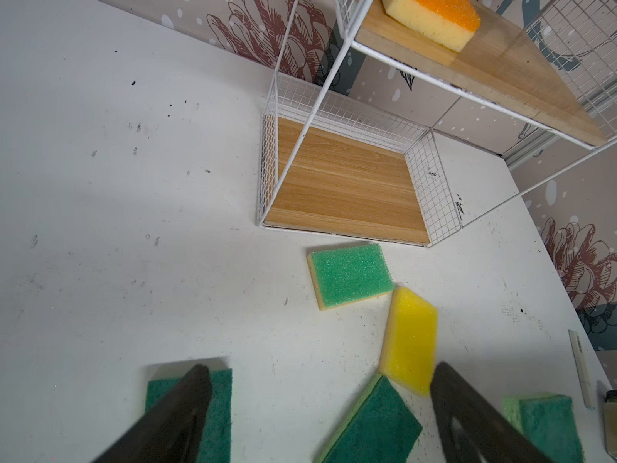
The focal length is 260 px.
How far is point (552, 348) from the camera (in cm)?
49.3
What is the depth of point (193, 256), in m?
0.299
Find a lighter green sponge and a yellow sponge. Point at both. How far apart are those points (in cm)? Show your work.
Lighter green sponge: at (350, 274), depth ≈ 35.2 cm
Yellow sponge: at (407, 357), depth ≈ 33.3 cm
Offset in the image plane ≈ 12.0 cm
Depth offset = 35.2 - 33.3 = 1.9 cm
Straight-line distance = √(offset in the image plane² + depth offset²) = √(12.0² + 1.9²) = 12.1 cm
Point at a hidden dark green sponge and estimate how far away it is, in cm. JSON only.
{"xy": [378, 431], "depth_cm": 27.8}
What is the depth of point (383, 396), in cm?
29.8
